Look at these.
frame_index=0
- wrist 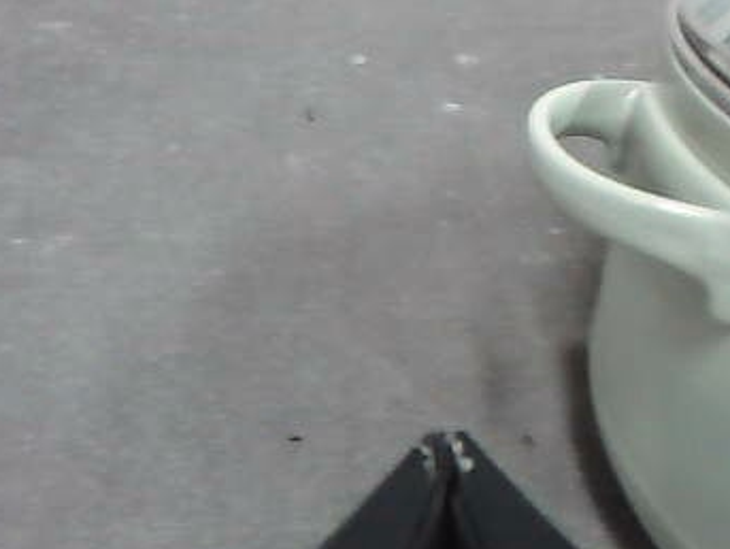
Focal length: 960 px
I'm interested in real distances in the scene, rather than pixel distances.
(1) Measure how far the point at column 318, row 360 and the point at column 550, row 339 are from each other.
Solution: ~0.085 m
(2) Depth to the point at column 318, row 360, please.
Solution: ~0.341 m
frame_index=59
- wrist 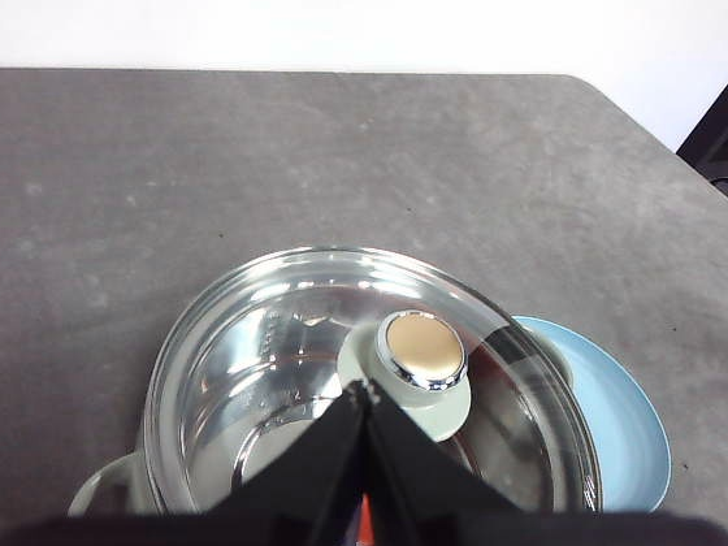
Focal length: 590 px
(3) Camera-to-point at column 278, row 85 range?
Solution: ~0.783 m
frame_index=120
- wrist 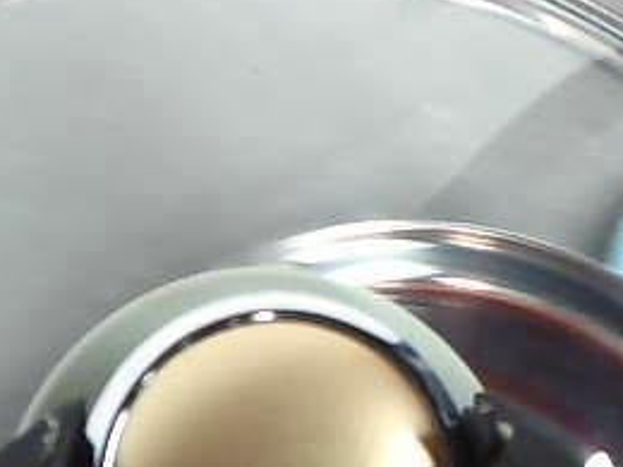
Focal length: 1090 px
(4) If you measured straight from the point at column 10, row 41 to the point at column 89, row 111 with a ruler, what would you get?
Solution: ~0.072 m
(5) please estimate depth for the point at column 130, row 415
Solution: ~0.114 m
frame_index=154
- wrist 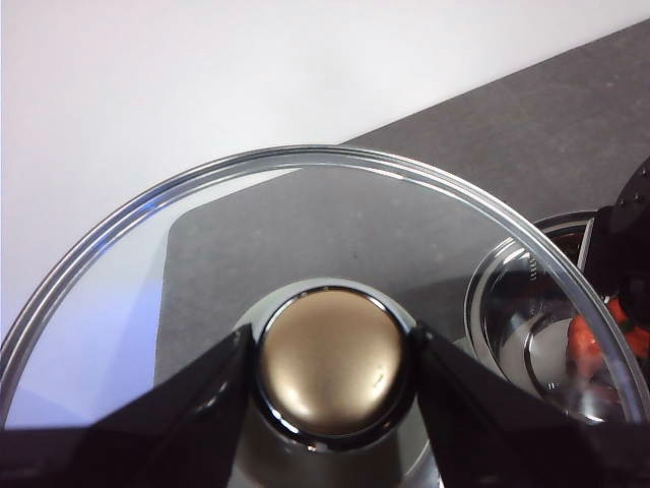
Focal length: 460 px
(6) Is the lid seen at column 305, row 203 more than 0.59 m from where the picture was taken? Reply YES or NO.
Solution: YES
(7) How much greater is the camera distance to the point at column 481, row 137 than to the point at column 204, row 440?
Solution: ~0.700 m
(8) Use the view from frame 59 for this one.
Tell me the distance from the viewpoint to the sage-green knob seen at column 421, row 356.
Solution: ~0.270 m
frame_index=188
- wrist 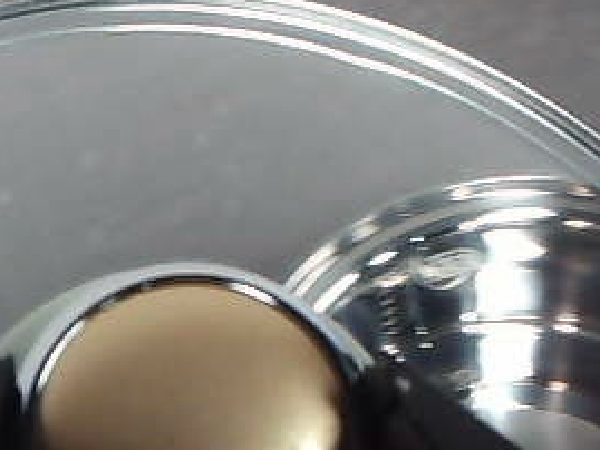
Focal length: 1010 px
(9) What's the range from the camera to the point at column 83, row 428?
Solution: ~0.109 m
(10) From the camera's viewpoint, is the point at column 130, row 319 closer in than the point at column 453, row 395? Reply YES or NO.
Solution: YES
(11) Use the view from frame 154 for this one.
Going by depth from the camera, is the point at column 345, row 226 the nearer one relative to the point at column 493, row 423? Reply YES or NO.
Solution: NO
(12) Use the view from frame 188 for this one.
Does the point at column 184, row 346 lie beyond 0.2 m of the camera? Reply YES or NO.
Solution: NO
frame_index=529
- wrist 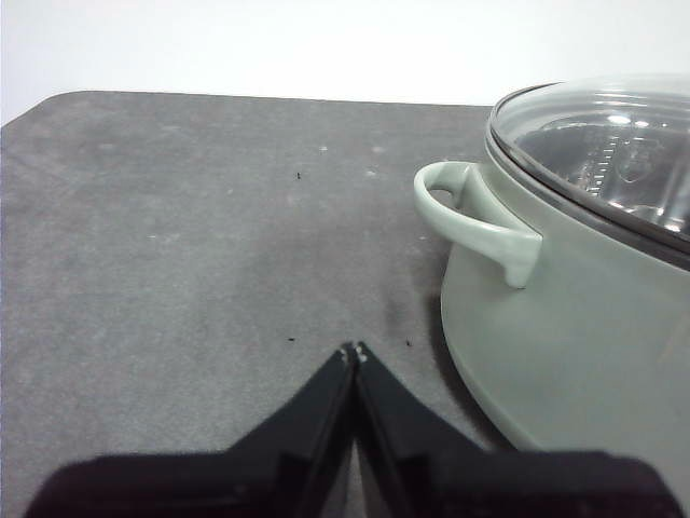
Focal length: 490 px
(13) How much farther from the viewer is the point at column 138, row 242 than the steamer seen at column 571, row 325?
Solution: ~0.205 m
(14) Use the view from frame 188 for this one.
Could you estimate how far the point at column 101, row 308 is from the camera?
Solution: ~0.115 m
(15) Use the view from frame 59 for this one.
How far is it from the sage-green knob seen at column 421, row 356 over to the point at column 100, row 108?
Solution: ~0.533 m
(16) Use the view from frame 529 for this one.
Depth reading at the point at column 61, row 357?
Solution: ~0.282 m
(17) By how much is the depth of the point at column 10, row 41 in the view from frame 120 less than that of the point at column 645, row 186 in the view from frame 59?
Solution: 0.319 m
